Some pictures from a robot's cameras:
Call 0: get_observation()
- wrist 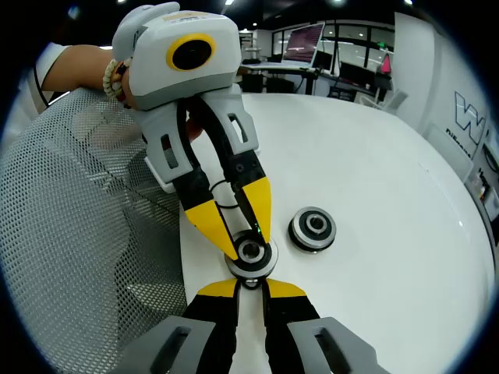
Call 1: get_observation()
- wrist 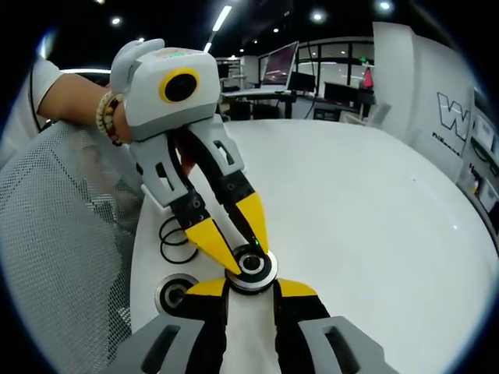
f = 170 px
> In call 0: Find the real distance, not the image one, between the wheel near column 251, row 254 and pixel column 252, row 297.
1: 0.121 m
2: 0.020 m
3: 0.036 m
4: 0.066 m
3
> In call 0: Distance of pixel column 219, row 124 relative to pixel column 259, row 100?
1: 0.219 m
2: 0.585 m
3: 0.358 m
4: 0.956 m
3
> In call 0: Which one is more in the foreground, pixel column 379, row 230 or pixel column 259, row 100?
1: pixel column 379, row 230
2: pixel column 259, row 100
1
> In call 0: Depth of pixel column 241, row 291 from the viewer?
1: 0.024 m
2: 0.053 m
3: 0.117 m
3
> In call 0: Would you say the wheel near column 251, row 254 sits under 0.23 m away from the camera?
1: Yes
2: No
1
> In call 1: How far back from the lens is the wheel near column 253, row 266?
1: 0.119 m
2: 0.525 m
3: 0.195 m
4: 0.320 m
1
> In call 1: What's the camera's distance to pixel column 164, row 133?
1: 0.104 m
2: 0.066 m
1
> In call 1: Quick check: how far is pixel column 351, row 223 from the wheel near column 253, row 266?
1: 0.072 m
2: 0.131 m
2
